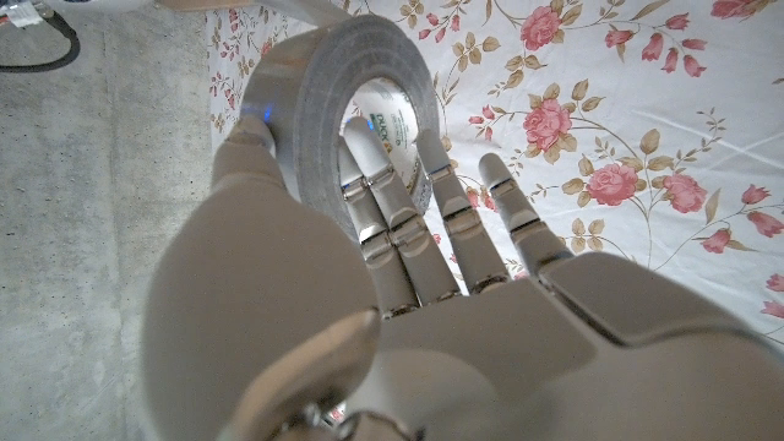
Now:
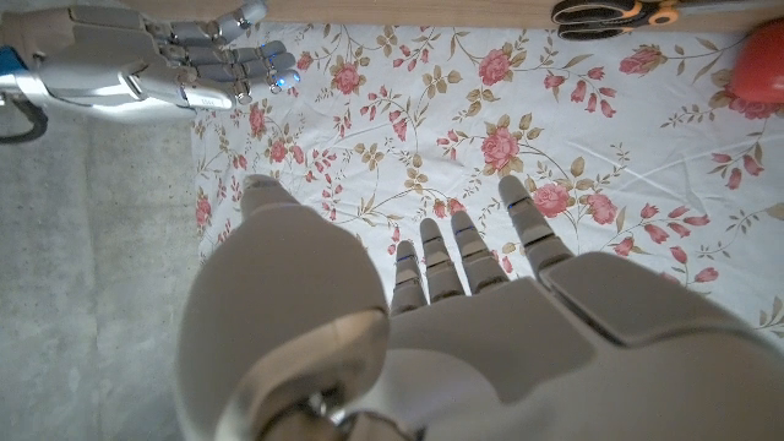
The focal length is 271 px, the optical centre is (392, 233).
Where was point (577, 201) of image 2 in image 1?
[649, 184]
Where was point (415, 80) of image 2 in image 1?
[444, 51]
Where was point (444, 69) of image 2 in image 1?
[478, 36]
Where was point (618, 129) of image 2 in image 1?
[708, 90]
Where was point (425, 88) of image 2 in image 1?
[456, 60]
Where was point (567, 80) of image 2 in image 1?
[637, 34]
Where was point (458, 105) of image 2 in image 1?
[495, 77]
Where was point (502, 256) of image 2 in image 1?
hidden
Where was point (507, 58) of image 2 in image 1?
[557, 15]
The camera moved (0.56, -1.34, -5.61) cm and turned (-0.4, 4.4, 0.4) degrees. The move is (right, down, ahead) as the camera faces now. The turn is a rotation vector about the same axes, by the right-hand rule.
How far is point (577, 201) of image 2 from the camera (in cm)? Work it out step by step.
Same point in image 1: (649, 184)
Lens distortion: small
Corrected for the turn = (649, 184) rotated by (0.4, -4.4, -0.4) degrees = (612, 184)
Disparity in x = 612 − 577 = 35 px
Pixels from centre = 612 − 392 = 220 px
Depth = (focal length × move right − pixels from centre × move ahead) ÷ disparity = (271 × 0.56 − 220 × (-5.61)) ÷ 35 = (151.76 − (-1234.2)) ÷ 35 = 1385.96 ÷ 35 = 39.6 cm
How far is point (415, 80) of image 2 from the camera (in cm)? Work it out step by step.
Same point in image 1: (444, 51)
Lens distortion: small, but non-square pixels can throw off triangulation
Depth by eye ≈ 48.5 cm
